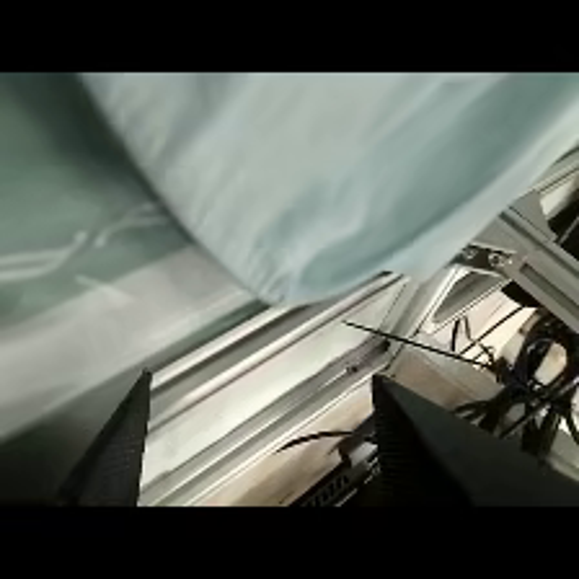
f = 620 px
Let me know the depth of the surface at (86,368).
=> 20 cm or so.
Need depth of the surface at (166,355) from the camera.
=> Around 23 cm.
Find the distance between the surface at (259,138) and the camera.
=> Roughly 17 cm.
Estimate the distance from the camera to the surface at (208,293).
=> Maybe 21 cm.
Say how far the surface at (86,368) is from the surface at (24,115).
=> That's roughly 10 cm.
